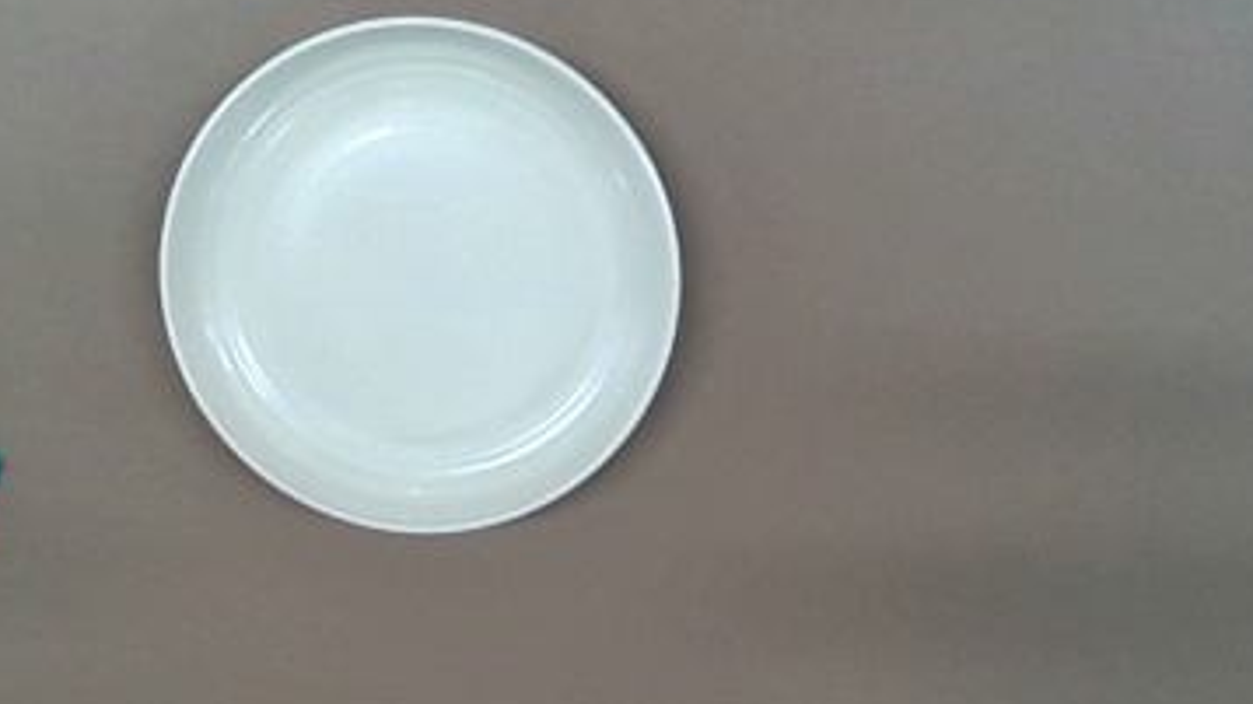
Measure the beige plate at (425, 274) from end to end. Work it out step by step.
Real size ≈ 20.0 cm
Edges: (159, 276), (680, 276)
Size in the image = 680 − 159 = 521 px
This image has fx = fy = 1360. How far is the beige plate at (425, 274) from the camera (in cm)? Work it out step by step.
Distance from the camera = focal length × real size / size in the image = 1360 × 20.0 / 521 = 52.2 cm
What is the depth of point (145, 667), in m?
0.589
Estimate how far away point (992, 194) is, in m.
0.525
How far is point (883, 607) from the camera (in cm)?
56.7
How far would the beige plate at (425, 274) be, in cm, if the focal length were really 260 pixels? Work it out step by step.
Distance from the camera = focal length × real size / size in the image = 260 × 20.0 / 521 = 10.0 cm
